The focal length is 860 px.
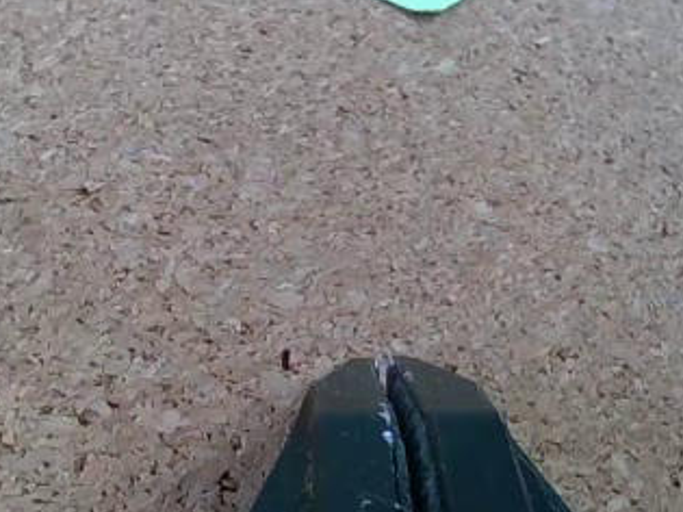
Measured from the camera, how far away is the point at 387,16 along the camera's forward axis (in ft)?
0.556

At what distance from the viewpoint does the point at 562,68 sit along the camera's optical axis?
0.170 metres

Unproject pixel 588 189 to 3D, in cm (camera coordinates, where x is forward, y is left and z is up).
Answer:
(14.8, -4.1, 1.1)

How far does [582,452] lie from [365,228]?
0.045 metres

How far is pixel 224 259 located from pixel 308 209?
0.67 inches

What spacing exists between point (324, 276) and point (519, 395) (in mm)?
32

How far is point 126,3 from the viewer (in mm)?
155

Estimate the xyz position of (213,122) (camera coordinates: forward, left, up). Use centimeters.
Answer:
(13.9, 2.1, 2.1)

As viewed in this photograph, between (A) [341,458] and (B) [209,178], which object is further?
(B) [209,178]

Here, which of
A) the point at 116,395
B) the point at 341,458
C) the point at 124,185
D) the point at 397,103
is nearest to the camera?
the point at 341,458

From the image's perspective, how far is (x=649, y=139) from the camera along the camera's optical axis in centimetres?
16.1

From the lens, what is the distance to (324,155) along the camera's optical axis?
0.139 m

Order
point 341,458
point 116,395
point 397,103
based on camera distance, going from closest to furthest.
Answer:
point 341,458, point 116,395, point 397,103

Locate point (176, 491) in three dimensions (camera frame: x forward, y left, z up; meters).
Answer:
(0.097, 0.019, -0.027)

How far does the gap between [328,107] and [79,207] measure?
0.155 ft

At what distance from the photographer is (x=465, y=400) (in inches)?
3.44

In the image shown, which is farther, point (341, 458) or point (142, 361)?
point (142, 361)

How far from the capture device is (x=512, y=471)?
7.3 centimetres

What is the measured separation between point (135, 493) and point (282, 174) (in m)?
0.058

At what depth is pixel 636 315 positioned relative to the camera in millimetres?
131

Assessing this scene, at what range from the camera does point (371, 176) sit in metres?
0.139

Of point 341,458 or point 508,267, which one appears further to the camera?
point 508,267
